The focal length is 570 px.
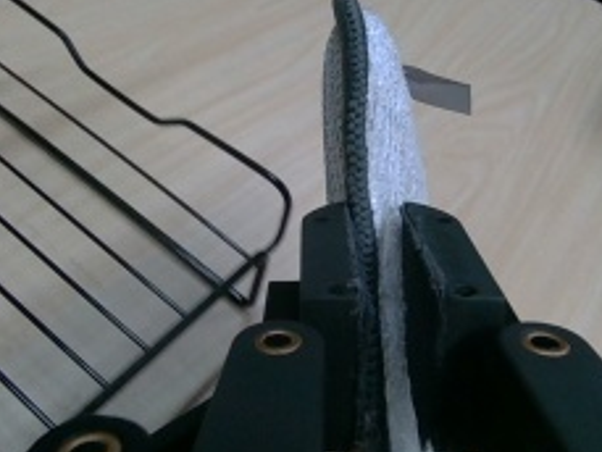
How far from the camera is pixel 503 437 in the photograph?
0.234 feet

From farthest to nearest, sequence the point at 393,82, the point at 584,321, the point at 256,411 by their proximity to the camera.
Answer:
the point at 584,321, the point at 393,82, the point at 256,411

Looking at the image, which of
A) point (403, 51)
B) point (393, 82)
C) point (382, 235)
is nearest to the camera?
point (382, 235)

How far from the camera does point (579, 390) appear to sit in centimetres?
6.1

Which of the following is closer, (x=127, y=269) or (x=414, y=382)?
(x=414, y=382)

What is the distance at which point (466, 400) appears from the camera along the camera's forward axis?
80 millimetres

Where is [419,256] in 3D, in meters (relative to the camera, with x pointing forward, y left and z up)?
(0.090, -0.019, -0.005)

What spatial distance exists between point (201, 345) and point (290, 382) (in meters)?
0.177

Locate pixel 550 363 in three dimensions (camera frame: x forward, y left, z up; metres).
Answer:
(0.066, -0.029, -0.016)

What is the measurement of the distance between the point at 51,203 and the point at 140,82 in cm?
10.1

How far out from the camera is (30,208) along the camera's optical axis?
25.9cm

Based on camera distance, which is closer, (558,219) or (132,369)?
(132,369)

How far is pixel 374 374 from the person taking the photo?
91 mm

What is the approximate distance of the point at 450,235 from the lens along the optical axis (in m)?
0.094

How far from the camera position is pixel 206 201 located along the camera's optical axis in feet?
0.927

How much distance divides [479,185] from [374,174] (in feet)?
0.772

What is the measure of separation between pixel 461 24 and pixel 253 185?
10.29 inches

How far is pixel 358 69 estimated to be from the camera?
0.133 metres

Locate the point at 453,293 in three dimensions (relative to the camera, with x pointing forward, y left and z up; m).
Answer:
(0.078, -0.021, -0.009)

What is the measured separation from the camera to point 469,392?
8.0 centimetres

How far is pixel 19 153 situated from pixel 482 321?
10.25 inches

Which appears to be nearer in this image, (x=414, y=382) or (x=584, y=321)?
(x=414, y=382)

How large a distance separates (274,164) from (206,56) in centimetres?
9.7
